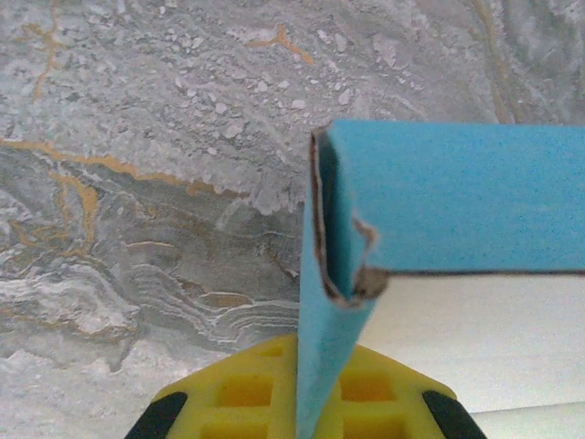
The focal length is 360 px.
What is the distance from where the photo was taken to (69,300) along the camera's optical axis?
0.363ft

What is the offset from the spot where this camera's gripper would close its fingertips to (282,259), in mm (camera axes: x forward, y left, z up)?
(30, 6, 22)

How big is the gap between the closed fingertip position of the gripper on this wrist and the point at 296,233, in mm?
42

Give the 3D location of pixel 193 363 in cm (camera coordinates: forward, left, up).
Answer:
(12.2, 3.5, -4.9)

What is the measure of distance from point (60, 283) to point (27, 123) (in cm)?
4.8

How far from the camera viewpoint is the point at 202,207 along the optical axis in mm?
114

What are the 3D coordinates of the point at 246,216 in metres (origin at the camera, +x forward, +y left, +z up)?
(0.118, 0.017, 0.001)

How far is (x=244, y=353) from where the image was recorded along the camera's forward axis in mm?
79

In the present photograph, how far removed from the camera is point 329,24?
0.11 m

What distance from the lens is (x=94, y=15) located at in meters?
0.10

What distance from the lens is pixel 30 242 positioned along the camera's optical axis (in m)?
0.11

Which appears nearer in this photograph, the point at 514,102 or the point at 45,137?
the point at 45,137

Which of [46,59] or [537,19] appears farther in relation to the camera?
[537,19]

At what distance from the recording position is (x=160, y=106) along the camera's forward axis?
107mm

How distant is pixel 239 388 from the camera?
7.1cm

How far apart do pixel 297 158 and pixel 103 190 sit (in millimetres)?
61

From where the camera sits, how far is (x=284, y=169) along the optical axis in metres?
0.12

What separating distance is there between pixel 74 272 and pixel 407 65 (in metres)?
0.13

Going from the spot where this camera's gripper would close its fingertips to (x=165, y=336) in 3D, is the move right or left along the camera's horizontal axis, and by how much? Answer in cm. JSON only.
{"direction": "left", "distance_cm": 4.5}

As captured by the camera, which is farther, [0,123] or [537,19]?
[537,19]

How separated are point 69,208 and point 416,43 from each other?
0.12m

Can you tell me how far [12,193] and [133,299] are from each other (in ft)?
0.15

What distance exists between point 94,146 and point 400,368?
10.1 cm

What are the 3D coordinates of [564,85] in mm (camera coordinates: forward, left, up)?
(134, -101, 51)

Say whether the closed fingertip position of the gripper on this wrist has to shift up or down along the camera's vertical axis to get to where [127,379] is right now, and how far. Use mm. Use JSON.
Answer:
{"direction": "down", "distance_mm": 18}
